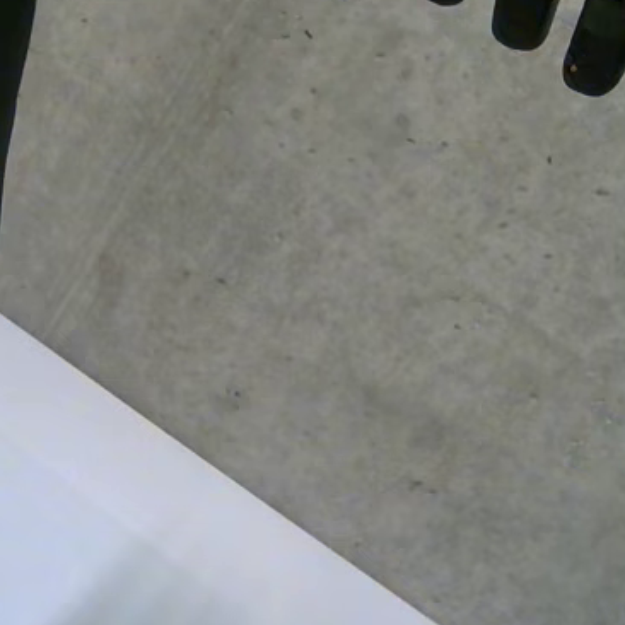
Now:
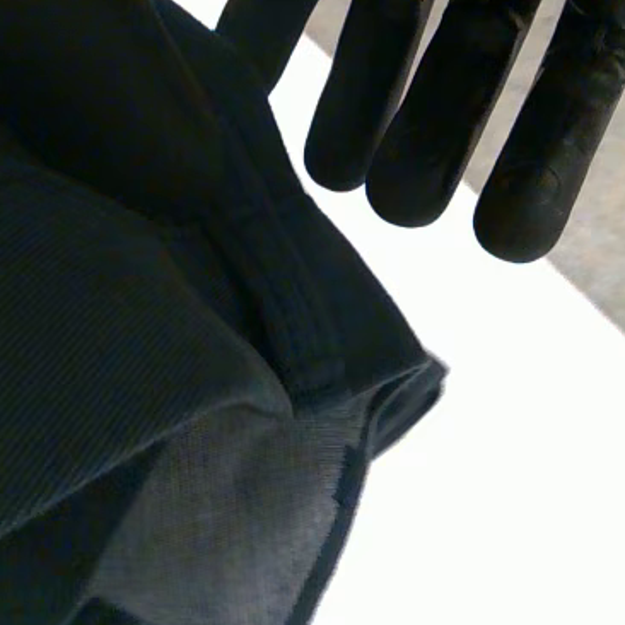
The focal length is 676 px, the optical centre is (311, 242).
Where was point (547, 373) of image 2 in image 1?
[216, 597]
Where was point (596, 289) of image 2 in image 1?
[269, 492]
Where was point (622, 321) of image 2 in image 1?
[291, 513]
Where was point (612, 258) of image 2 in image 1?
[274, 467]
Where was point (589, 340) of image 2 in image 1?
[260, 545]
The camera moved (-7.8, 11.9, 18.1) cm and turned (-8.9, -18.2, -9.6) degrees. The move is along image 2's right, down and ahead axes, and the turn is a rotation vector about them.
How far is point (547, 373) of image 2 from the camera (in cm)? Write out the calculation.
Match in image 1: (216, 597)
Lens distortion: small
With the camera's turn undone = (216, 597) rotated by (8.9, 18.2, 9.6) degrees = (385, 469)
Parallax in x = 385 - 547 = -162 px
Pixels from centre = 385 - 311 = 74 px
Depth = (focal length * move right - pixels from centre * move ahead) / parallax = (676 * (-7.8) - 74 * 18.1) / (-162) = (-5272.8 - 1339.4) / (-162) = -6612.2 / (-162) = 40.8 cm
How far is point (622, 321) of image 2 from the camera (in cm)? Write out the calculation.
Match in image 1: (291, 513)
Lens distortion: small
With the camera's turn undone = (291, 513) rotated by (8.9, 18.2, 9.6) degrees = (470, 415)
Parallax in x = 470 - 622 = -152 px
Pixels from centre = 470 - 311 = 159 px
Depth = (focal length * move right - pixels from centre * move ahead) / parallax = (676 * (-7.8) - 159 * 18.1) / (-152) = (-5272.8 - 2877.9) / (-152) = -8150.7 / (-152) = 53.6 cm
